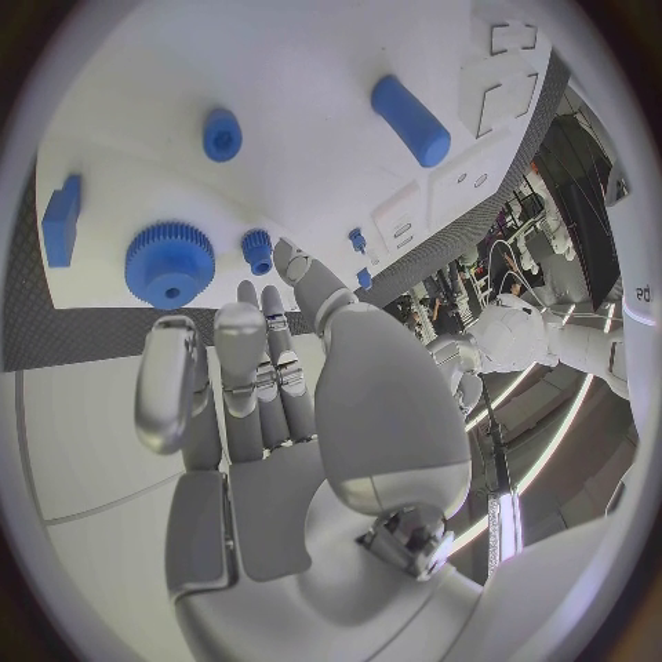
Prompt: At what distance from the camera does the blue gear near (170, 262) appear in cm? Round it.
Response: Roughly 9 cm.

Prompt: what is distance of the spot at pixel (313, 231) to the camera
Use cm. Round it.
Response: It's 16 cm away.

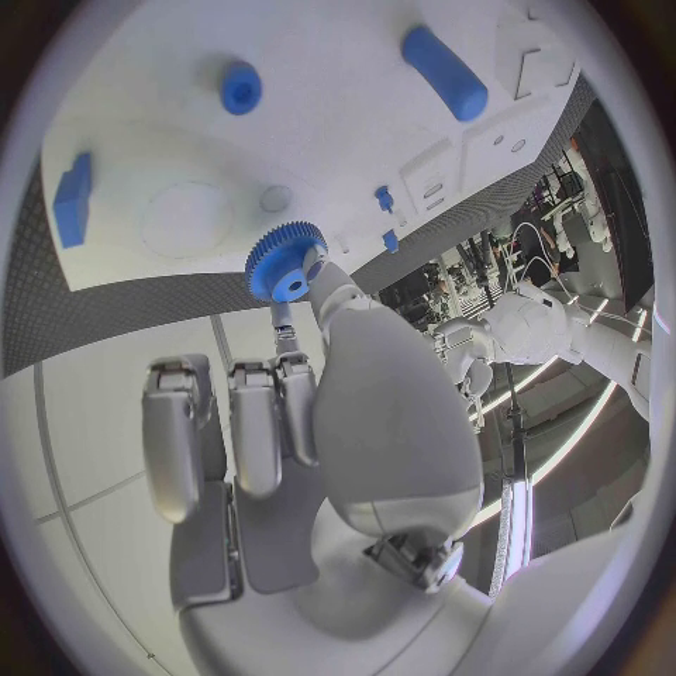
Prompt: At what distance from the camera does the board near (338, 141) appear in cm? Round it.
Response: Roughly 10 cm.

Prompt: what is distance of the spot at pixel (307, 144) to the camera
Use cm. Round it.
Response: It's 9 cm away.

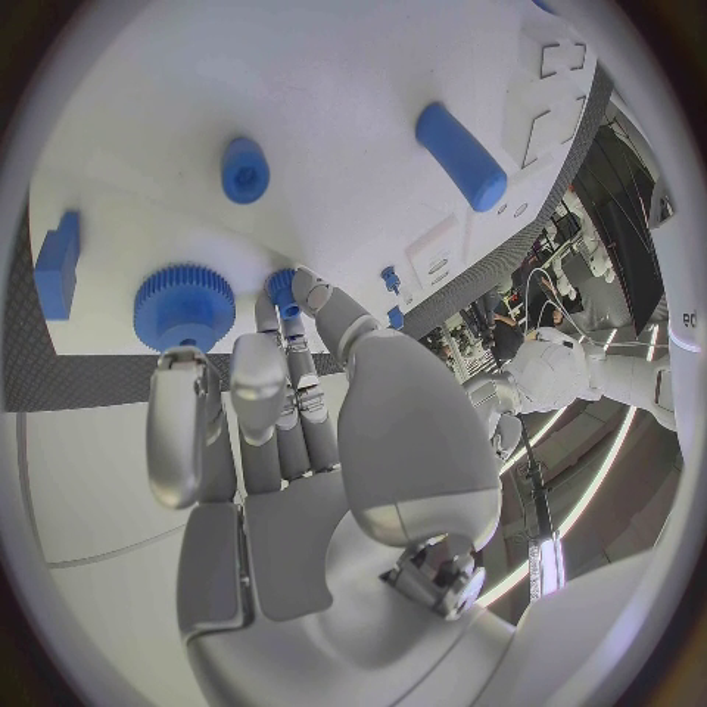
Prompt: At what distance from the camera does the blue toothed plastic gear near (181, 304) appear in cm? Round it.
Response: Roughly 8 cm.

Prompt: what is distance of the spot at pixel (192, 292) to the camera
Use cm. Round it.
Response: It's 8 cm away.

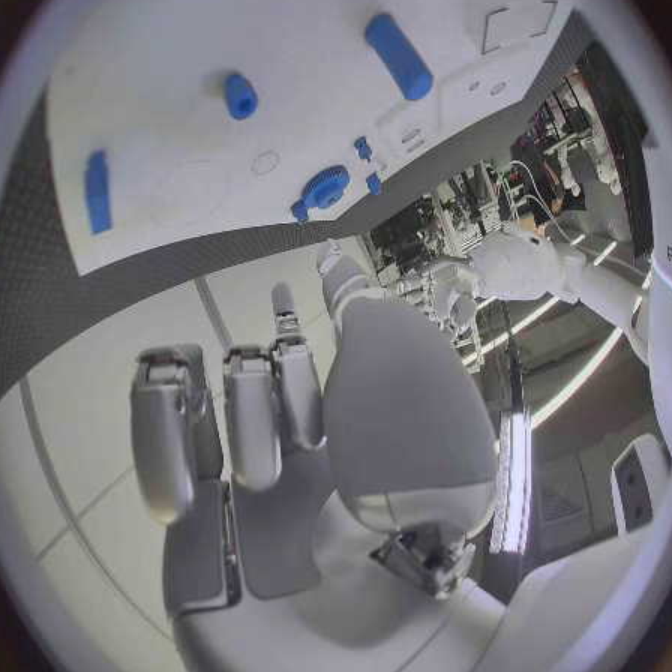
Prompt: At what distance from the camera does the spot at pixel (183, 275) appear in cm? Round it.
Response: Roughly 22 cm.

Prompt: what is distance of the spot at pixel (416, 218) to the camera
Use cm. Round it.
Response: It's 156 cm away.

